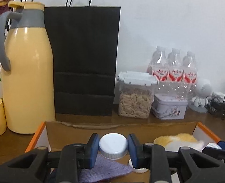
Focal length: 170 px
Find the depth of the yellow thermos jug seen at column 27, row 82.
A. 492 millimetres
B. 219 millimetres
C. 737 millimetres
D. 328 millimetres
D

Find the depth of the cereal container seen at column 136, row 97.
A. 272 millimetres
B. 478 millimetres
B

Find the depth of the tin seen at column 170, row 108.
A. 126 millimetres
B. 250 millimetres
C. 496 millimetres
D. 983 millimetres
C

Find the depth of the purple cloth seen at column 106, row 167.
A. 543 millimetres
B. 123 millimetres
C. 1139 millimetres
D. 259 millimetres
D

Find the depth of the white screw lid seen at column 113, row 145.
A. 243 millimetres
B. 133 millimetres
B

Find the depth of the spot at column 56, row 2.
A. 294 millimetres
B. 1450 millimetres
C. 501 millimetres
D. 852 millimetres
C

